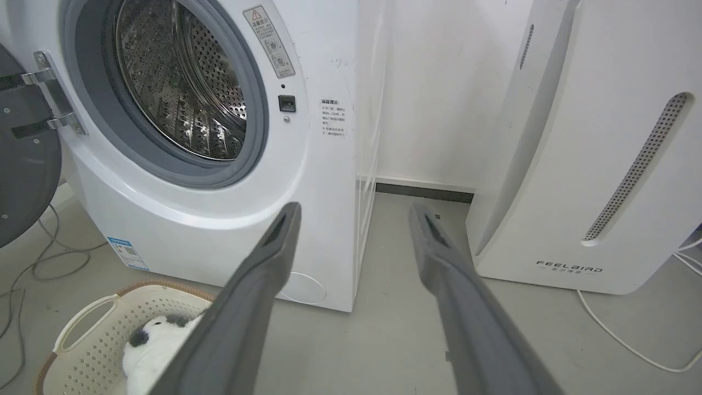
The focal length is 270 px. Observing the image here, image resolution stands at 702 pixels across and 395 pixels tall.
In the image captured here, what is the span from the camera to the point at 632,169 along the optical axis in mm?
443

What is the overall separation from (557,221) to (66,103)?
3.082 ft

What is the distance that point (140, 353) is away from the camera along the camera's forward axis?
45.5 cm

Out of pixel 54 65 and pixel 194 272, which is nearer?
pixel 54 65

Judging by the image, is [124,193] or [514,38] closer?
[124,193]

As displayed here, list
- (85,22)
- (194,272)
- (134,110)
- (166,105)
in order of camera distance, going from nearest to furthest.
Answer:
1. (85,22)
2. (134,110)
3. (166,105)
4. (194,272)

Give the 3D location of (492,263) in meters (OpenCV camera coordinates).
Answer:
(0.352, 0.168, 0.661)

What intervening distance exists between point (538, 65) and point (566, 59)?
64mm

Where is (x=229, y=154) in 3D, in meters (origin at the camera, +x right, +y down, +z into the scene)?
(-0.268, -0.089, 0.600)

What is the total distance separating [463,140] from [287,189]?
0.631 metres

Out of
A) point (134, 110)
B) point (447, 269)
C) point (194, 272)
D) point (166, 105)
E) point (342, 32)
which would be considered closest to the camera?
point (447, 269)

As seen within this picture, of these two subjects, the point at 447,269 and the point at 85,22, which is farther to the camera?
the point at 85,22

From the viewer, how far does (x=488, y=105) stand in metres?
0.771

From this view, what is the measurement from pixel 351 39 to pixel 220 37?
166 millimetres

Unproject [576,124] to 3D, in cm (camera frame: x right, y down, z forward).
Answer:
(36.6, -11.3, 42.6)

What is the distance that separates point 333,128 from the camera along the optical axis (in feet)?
1.151

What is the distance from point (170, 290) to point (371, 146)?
49.7 centimetres

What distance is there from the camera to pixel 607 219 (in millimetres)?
517

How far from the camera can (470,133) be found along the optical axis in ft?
2.719

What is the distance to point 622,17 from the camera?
0.337m

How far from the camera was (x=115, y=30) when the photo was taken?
43.6 centimetres

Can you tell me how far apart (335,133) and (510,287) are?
2.087 ft

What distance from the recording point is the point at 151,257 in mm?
642
